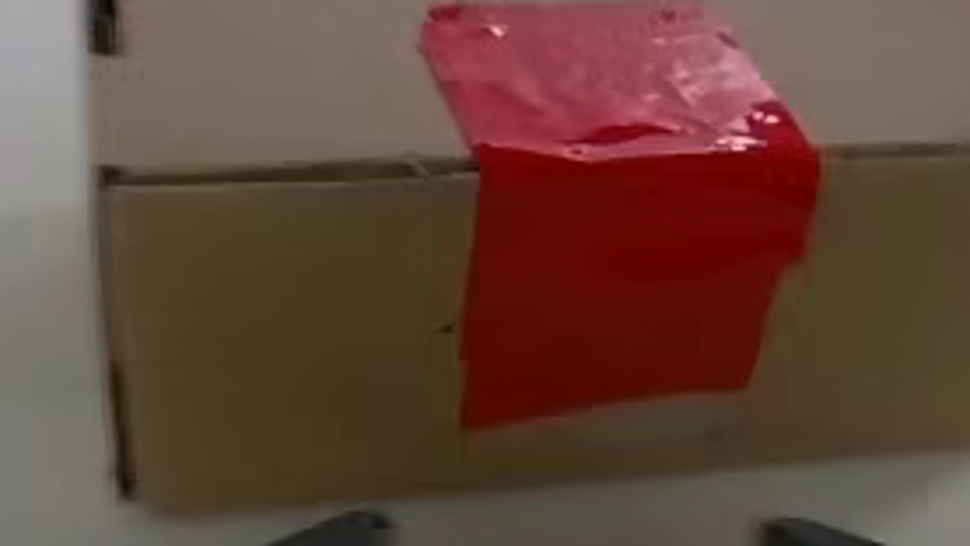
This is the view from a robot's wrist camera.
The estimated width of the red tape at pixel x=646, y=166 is 4.6 centimetres.
